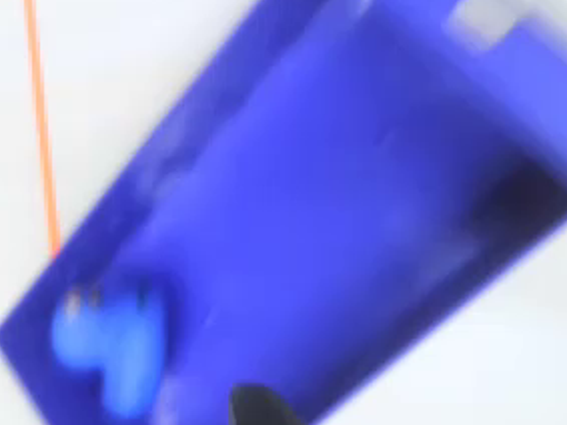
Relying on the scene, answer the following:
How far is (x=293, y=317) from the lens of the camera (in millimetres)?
273

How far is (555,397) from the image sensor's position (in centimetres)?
25.1

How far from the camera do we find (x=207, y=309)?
28.6 centimetres

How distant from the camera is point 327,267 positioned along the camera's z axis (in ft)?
0.882

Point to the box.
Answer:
(423, 97)

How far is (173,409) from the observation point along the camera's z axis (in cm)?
29.0
